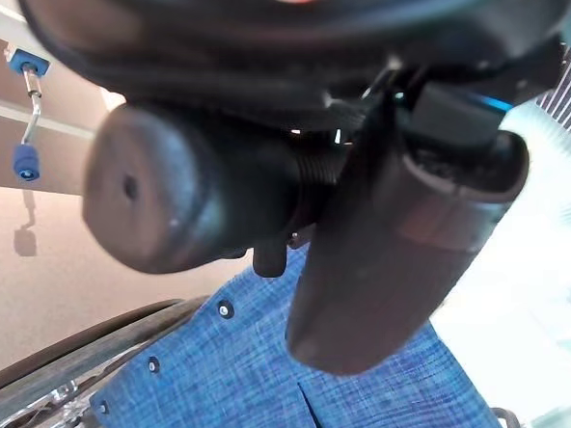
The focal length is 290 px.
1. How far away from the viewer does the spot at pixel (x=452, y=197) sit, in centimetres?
4.4
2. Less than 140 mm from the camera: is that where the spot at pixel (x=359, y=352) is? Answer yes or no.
yes
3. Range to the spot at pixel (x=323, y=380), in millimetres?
160
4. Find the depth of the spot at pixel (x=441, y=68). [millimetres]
45
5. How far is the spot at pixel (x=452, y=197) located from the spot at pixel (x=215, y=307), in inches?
7.9
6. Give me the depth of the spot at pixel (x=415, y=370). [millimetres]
138
